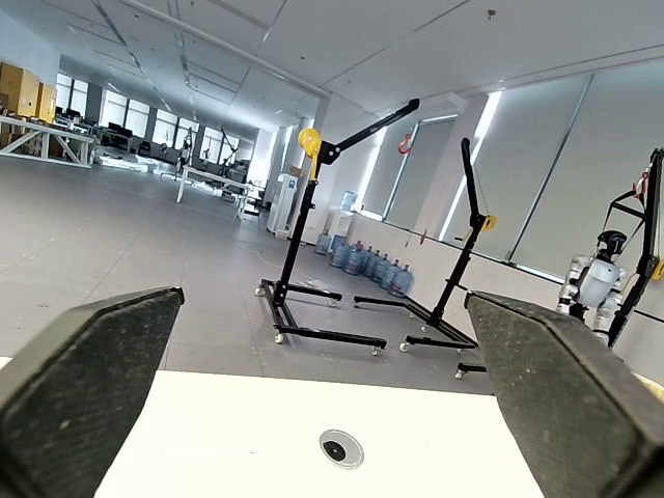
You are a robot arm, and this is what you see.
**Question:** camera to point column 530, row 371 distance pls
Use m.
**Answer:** 0.068 metres

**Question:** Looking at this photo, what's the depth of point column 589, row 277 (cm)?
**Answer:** 167.2 centimetres

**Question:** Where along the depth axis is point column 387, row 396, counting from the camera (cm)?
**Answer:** 52.9 centimetres

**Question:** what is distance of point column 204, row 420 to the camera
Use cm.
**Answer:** 36.5 centimetres

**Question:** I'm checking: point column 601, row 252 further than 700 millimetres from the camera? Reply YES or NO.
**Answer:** YES

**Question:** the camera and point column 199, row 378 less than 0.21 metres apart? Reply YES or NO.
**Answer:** NO

